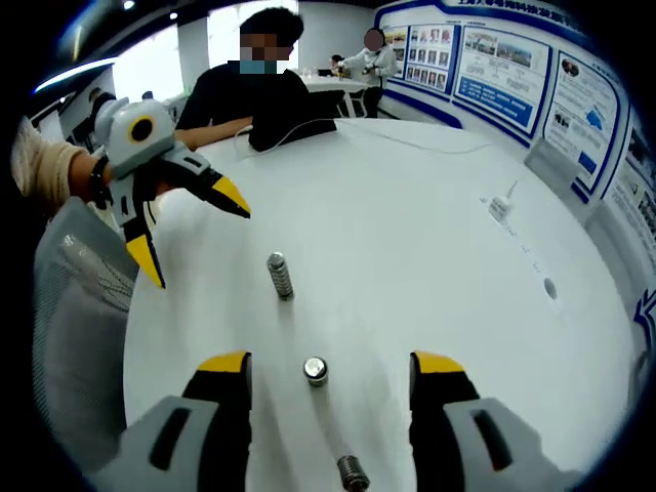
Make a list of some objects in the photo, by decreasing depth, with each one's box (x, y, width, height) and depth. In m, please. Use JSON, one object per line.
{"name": "white table", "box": [300, 76, 70, 42], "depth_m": 1.443}
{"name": "white power adapter", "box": [488, 180, 31, 41], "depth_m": 0.279}
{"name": "white table", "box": [124, 120, 509, 371], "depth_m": 0.248}
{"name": "metal bolt", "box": [266, 252, 28, 48], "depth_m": 0.161}
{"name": "metal bolt", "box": [303, 357, 25, 30], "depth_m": 0.111}

